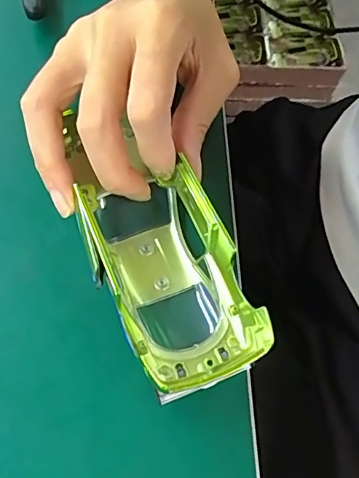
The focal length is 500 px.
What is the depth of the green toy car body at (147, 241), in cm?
22.4
